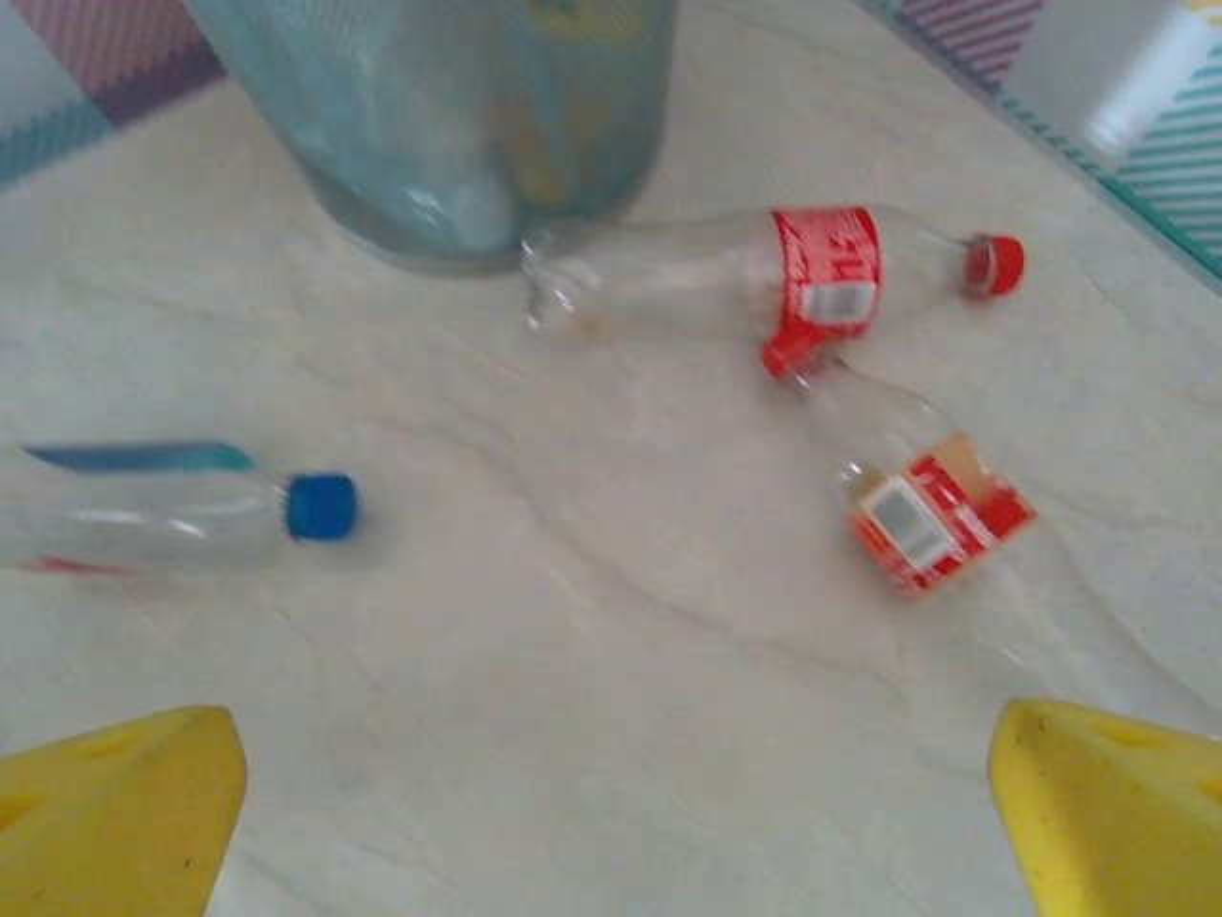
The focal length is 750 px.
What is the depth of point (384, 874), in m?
0.301
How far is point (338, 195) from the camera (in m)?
0.374
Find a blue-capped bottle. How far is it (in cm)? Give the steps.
Location: (125, 507)
Opposite edges: (176, 441), (180, 567)
Size in the image = √((180 - 176)² + (567 - 441)²) = 126 px
Real size ≈ 5.7 cm
Distance = focal length · real size / size in the image = 750 · 5.7 / 126 = 33.9 cm
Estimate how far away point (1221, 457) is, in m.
0.348
